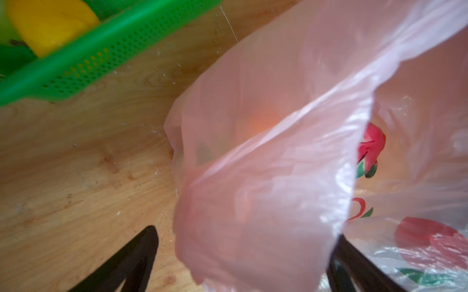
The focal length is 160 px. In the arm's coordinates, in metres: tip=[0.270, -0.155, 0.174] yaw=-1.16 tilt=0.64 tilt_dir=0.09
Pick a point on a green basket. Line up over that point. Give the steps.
Green basket: at (139, 22)
Spot straight below the gripper: (211, 192)
Error right in the image ≈ -0.081 m
Error up in the image ≈ 0.164 m
Image right, in the arm's axes = (cos(yaw), sin(yaw)) = (cos(-1.16), sin(-1.16)) = (0.399, -0.917)
Image up, in the arm's axes = (-sin(yaw), cos(yaw)) = (0.917, 0.399)
Move = error right * image right + error up * image up = -0.081 * (0.399, -0.917) + 0.164 * (0.917, 0.399) = (0.118, 0.140) m
Goal = tip + move = (0.270, -0.155) + (0.118, 0.140) = (0.388, -0.015) m
Length of the move = sqrt(0.118^2 + 0.140^2) = 0.183 m
Lined up before moving (within 0.02 m)? 0.183 >= 0.02, so no
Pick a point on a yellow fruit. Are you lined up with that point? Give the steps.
Yellow fruit: at (49, 22)
Spot straight below the gripper: (211, 192)
Error right in the image ≈ -0.159 m
Error up in the image ≈ 0.160 m
Image right, in the arm's axes = (cos(yaw), sin(yaw)) = (cos(-1.16), sin(-1.16)) = (0.399, -0.917)
Image up, in the arm's axes = (-sin(yaw), cos(yaw)) = (0.917, 0.399)
Move = error right * image right + error up * image up = -0.159 * (0.399, -0.917) + 0.160 * (0.917, 0.399) = (0.083, 0.210) m
Goal = tip + move = (0.270, -0.155) + (0.083, 0.210) = (0.353, 0.055) m
Length of the move = sqrt(0.083^2 + 0.210^2) = 0.226 m
Lined up (within 0.02 m)? 0.226 >= 0.02, so no
